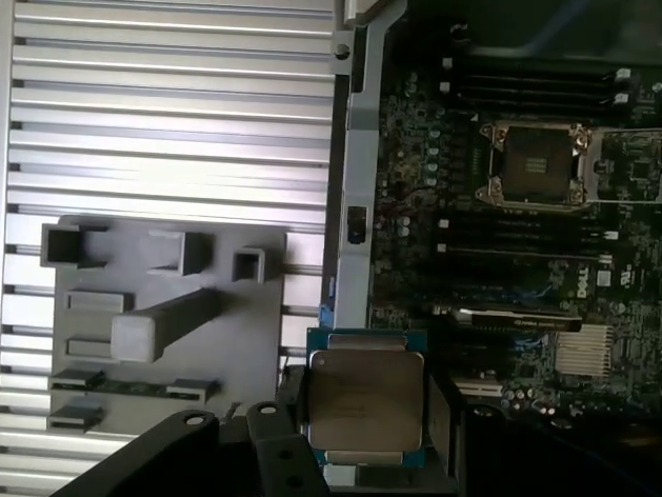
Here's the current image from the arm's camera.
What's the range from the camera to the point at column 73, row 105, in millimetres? Approximately 399 mm
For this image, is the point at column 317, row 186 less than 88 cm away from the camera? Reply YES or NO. YES
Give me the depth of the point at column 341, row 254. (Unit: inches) Approximately 8.7 in
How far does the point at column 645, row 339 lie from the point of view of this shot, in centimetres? Approximately 36.5 cm
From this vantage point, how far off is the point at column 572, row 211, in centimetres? Approximately 36.1 cm
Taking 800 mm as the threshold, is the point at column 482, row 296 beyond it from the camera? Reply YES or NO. NO
